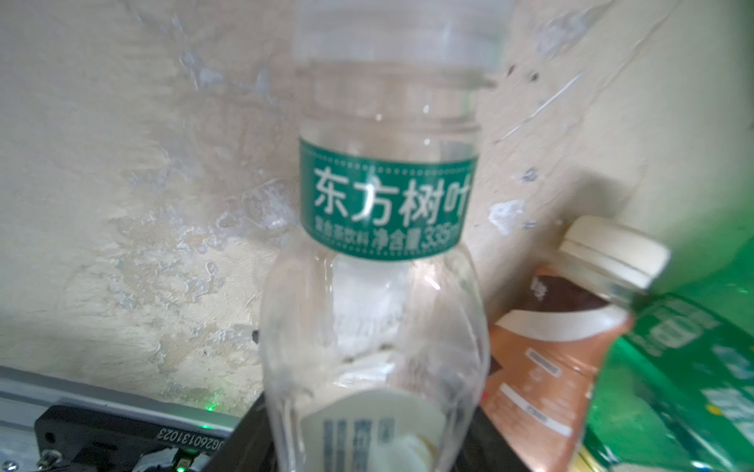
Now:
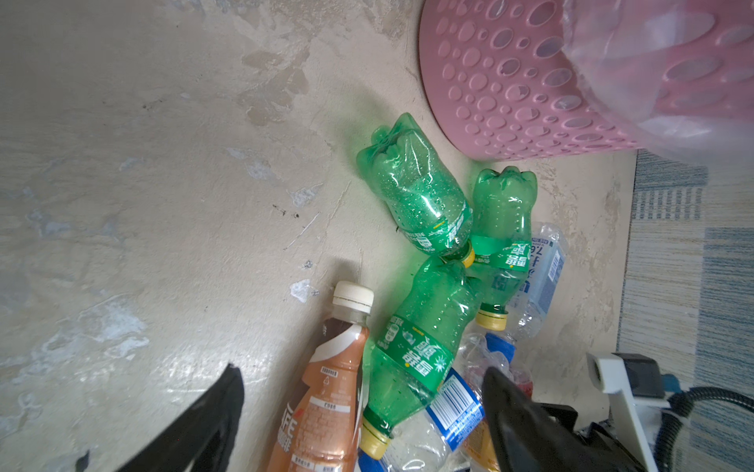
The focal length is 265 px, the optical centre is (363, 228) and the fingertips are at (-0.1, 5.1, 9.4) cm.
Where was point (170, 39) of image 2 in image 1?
out of view
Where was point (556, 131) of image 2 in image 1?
out of view
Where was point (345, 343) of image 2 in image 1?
[584, 329]
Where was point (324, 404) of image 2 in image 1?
[527, 407]
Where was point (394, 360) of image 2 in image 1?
[676, 387]
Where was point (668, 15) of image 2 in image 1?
out of view
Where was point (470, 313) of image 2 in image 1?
out of view
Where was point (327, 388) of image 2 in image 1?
[536, 386]
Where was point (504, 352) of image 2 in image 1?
out of view
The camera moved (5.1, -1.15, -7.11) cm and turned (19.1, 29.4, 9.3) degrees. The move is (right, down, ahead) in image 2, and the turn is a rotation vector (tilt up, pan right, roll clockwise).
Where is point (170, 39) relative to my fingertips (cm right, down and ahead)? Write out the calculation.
Match in image 1: out of view, so can't triangulate
Estimated depth ≈ 16.8 cm
Right of the camera ≈ -12.2 cm
Down from the camera ≈ -11.2 cm
From the fingertips = (right, down, depth) − fingertips = (-12.2, -11.2, 16.8) − (-0.1, 5.1, 9.4) = (-12.1, -16.3, 7.4) cm
Between the fingers? no
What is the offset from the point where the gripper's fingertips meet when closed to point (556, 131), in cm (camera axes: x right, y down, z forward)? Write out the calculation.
Match in image 1: out of view, so can't triangulate
Estimated depth ≈ 20.7 cm
Right of the camera ≈ 15.2 cm
Down from the camera ≈ -7.1 cm
From the fingertips = (right, down, depth) − fingertips = (15.2, -7.1, 20.7) − (-0.1, 5.1, 9.4) = (15.3, -12.2, 11.3) cm
Between the fingers? no
